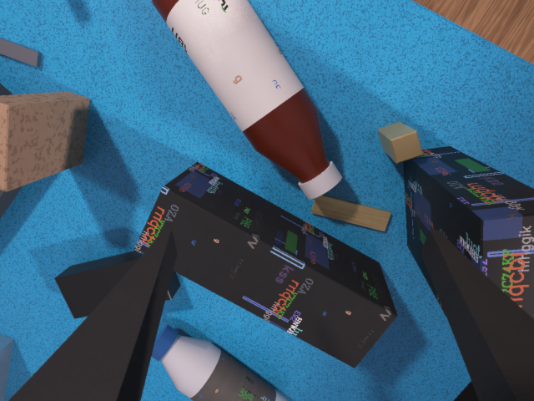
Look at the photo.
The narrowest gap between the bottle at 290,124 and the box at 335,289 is 0.027 m.
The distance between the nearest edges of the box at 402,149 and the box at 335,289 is 0.083 m.
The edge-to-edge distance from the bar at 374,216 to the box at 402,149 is 0.047 m.
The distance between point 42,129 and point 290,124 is 0.173 m.
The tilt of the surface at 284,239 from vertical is 0 deg.
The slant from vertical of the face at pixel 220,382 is 43 deg.
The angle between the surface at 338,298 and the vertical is 90 deg.
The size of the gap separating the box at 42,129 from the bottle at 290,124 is 0.095 m.
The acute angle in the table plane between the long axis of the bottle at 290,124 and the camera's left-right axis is 55 deg.
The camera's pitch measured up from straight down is 19 deg.
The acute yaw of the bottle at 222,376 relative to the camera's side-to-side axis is 38 deg.
